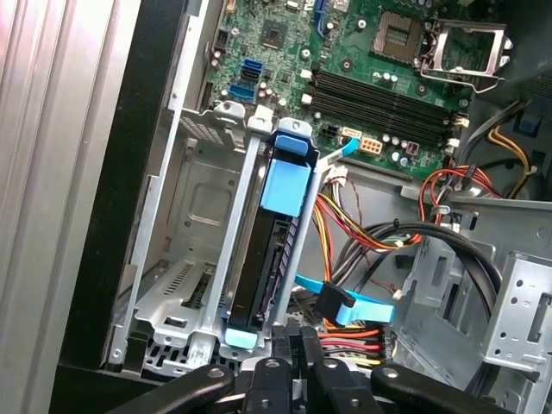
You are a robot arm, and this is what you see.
The depth gap between the spot at [513, 376] and the farther spot at [538, 77] is 65 millimeters.
From the viewpoint of this photo, the spot at [374, 44] is 320 millimeters away.
Between the disk at [274, 260] and the spot at [27, 108], the more distant from the lens is the spot at [27, 108].
The depth of the spot at [202, 156] is 331 millimeters.
Seen from the camera, the spot at [235, 40] lies at a depth of 311 millimeters.
The z-distance from the camera to the spot at [477, 85] is 313 millimeters.
The straight-line distance between the spot at [374, 44] and the spot at [538, 77] is 137 millimeters.
